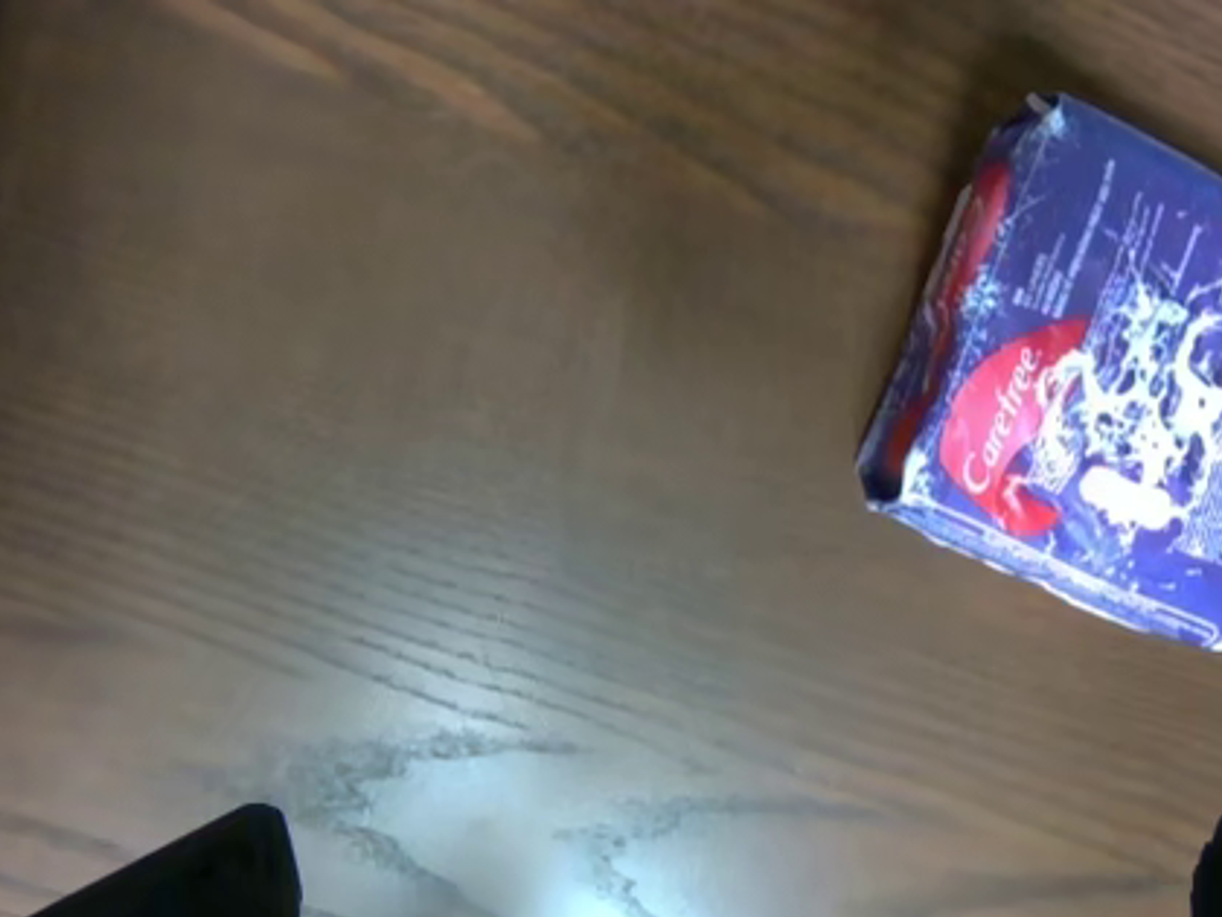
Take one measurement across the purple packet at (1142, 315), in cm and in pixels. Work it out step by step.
Real size ≈ 12.6 cm
Edge pixels: (1038, 584), (1201, 167)
Size in the image = √((1201 − 1038)² + (584 − 167)²) = 448 px
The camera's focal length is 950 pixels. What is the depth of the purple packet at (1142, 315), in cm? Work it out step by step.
Distance from the camera = focal length × real size ÷ size in the image = 950 × 12.6 ÷ 448 = 26.7 cm
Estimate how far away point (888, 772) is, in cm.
32.8
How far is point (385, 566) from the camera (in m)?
0.300
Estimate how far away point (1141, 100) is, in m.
0.314
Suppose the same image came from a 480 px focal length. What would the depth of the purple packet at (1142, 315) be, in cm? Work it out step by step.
Distance from the camera = focal length × real size ÷ size in the image = 480 × 12.6 ÷ 448 = 13.5 cm
